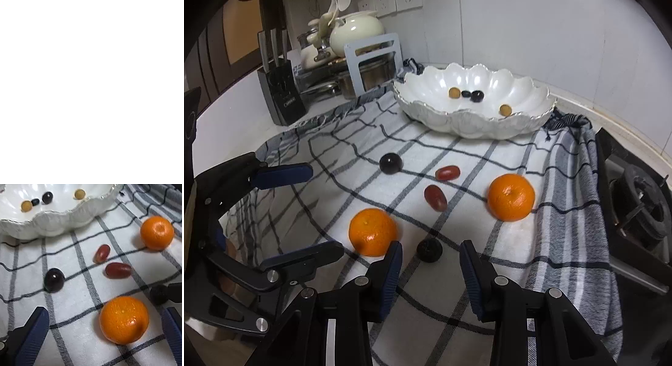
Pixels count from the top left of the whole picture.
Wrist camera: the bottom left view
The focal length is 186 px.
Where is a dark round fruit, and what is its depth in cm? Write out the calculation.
Position in the image: (54, 279)
Edges: (43, 280), (65, 280)
Apparent size = 65 - 43 = 22 px
Physical size: about 2.6 cm
Distance = focal length * physical size / apparent size = 186 * 2.6 / 22 = 22.0 cm
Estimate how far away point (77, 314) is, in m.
0.195
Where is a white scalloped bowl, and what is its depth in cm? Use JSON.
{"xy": [35, 233], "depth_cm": 26.1}
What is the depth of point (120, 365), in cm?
14.9
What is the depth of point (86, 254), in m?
0.263
